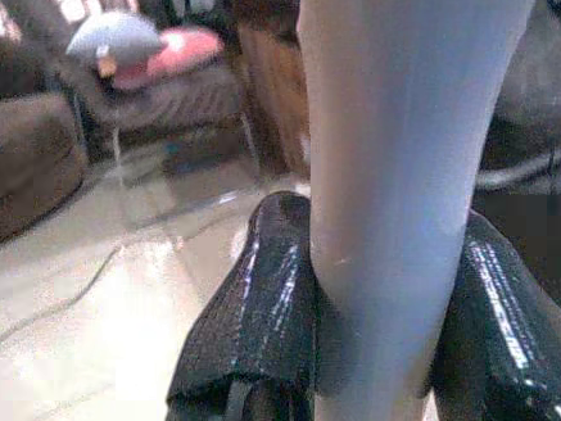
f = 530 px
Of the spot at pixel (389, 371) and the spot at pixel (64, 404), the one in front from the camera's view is the spot at pixel (389, 371).
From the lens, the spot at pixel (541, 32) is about 79.0 centimetres away.
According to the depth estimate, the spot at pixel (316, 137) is 6.1 centimetres from the camera.
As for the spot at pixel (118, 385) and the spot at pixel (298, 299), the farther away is the spot at pixel (118, 385).
